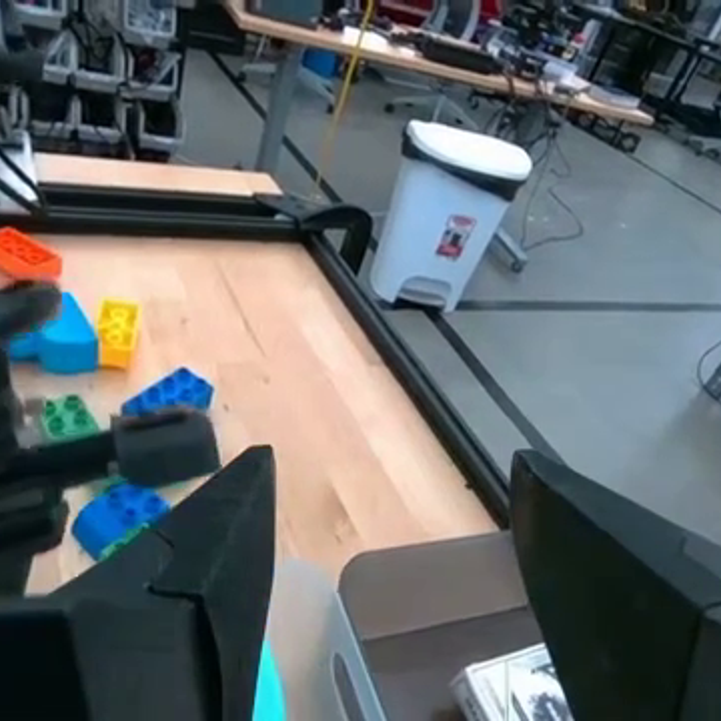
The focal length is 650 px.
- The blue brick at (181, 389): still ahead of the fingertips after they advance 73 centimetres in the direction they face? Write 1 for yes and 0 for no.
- 0
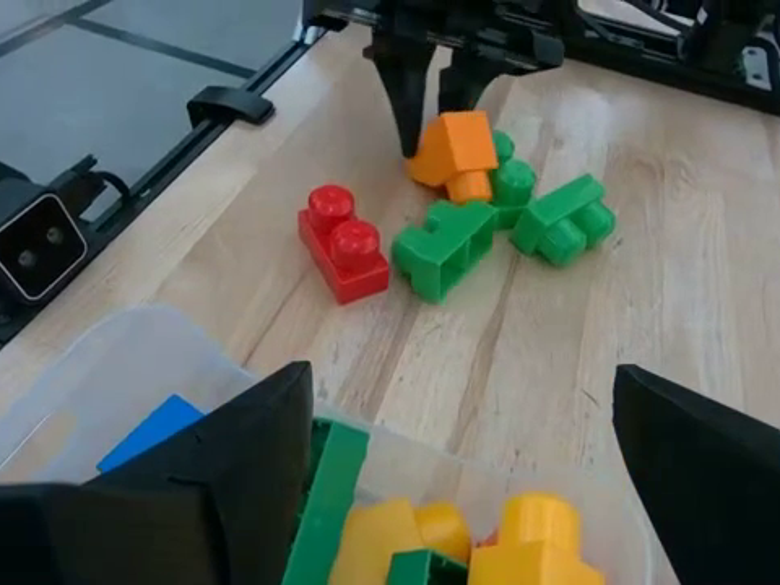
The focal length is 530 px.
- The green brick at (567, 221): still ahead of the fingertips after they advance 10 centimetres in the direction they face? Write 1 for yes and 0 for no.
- 1
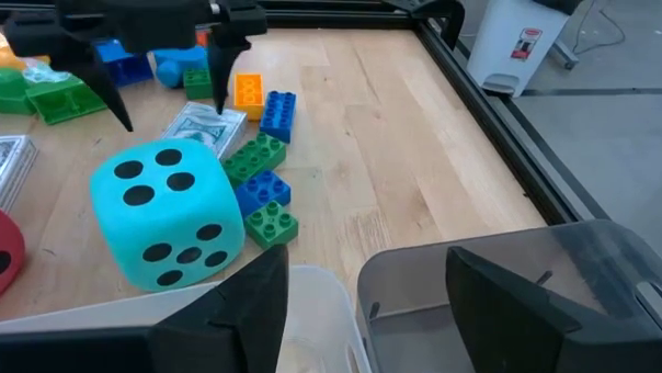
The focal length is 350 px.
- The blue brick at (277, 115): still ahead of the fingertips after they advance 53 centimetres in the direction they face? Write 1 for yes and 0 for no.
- 0
